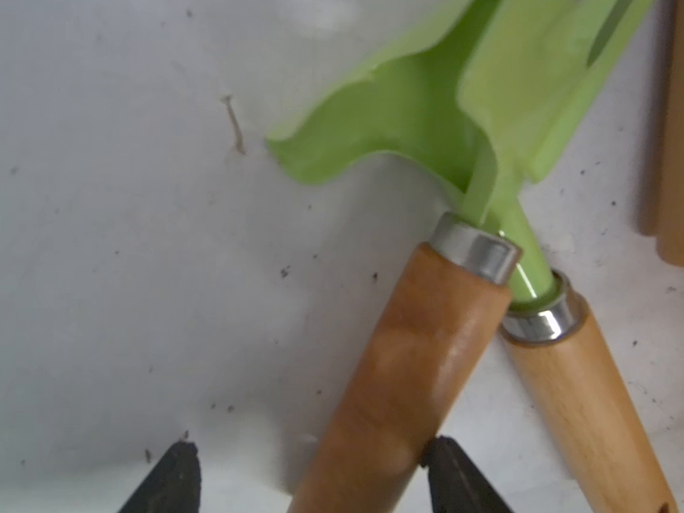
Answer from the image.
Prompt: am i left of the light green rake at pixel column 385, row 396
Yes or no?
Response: Yes.

